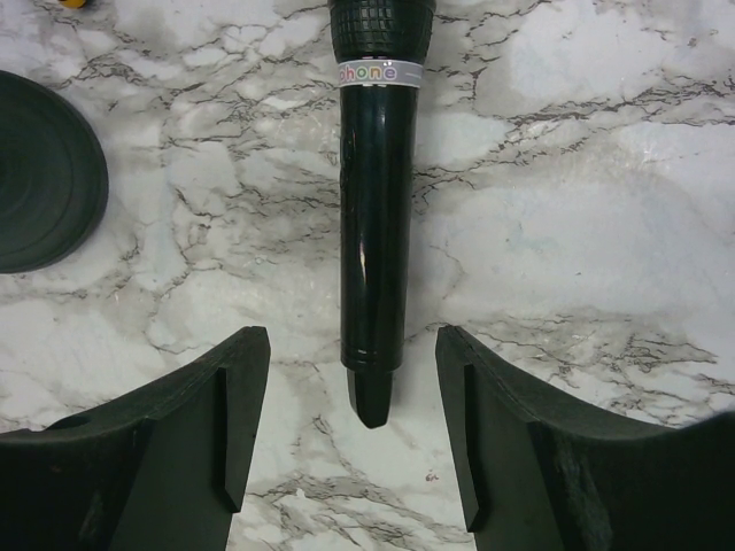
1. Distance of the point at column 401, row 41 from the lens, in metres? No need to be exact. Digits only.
0.18
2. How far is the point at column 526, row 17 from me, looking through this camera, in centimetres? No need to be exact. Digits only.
20
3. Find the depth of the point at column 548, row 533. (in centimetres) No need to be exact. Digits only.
6
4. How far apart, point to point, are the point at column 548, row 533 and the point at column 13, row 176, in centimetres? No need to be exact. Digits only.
31
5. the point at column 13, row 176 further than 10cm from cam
yes
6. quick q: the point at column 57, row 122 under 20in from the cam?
yes
